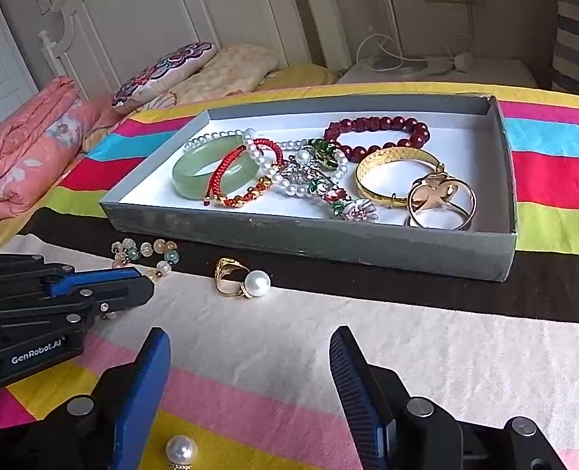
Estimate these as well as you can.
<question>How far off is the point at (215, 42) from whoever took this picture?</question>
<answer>Roughly 114.0 cm</answer>
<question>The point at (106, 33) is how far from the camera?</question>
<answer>Roughly 127.0 cm</answer>
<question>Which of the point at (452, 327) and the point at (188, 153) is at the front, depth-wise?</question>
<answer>The point at (452, 327)</answer>
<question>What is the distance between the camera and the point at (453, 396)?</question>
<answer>Roughly 12.8 cm</answer>
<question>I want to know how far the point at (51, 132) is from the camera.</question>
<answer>Roughly 98.2 cm</answer>
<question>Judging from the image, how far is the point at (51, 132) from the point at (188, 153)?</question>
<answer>Roughly 99.2 cm</answer>
